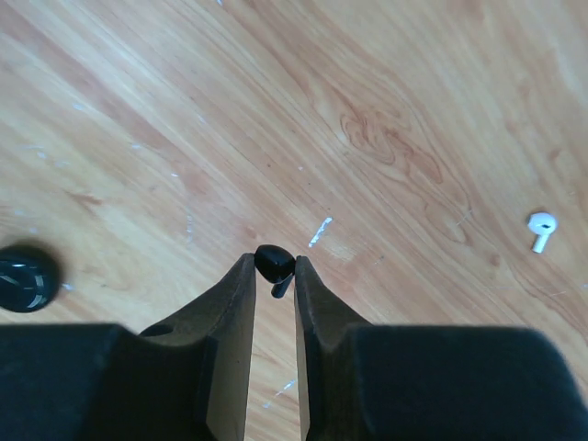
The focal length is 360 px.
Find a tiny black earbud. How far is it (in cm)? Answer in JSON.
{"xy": [273, 264], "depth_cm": 14.0}
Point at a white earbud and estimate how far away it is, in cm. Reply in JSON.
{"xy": [540, 227], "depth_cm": 25.2}
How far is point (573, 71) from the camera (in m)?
0.218
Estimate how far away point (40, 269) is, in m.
0.234
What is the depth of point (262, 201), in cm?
24.1
